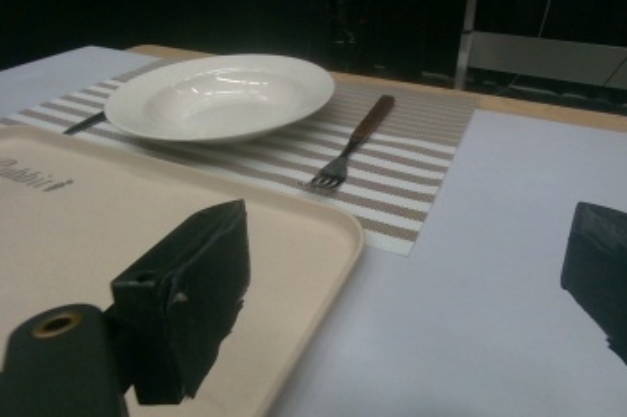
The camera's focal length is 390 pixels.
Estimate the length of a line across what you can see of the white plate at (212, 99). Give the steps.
Real span ≈ 20.6 cm
Edge pixels: (106, 109), (334, 88)
Apparent span = √((334 - 106)² + (109 - 88)²) = 229 px
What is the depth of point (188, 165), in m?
0.334
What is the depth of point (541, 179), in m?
0.320
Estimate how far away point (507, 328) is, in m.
0.205
